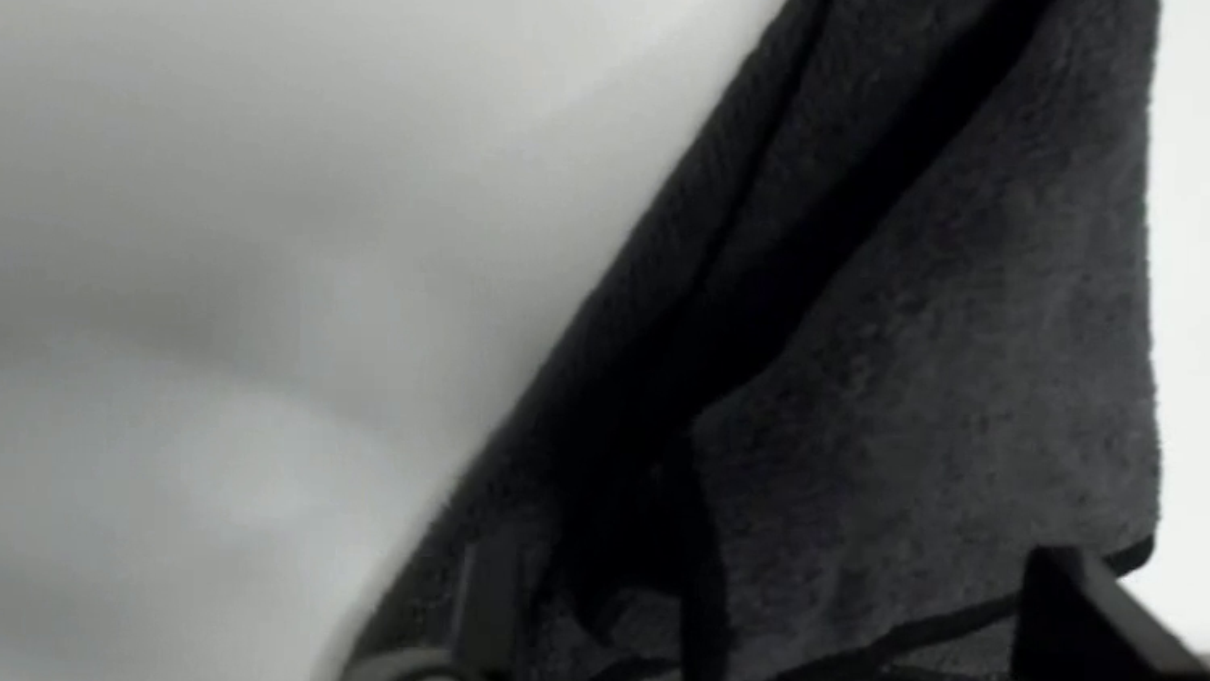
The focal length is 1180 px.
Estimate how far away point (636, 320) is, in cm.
22.2
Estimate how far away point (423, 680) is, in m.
0.121
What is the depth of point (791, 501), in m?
0.186
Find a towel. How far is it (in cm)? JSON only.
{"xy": [833, 412], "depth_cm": 18.9}
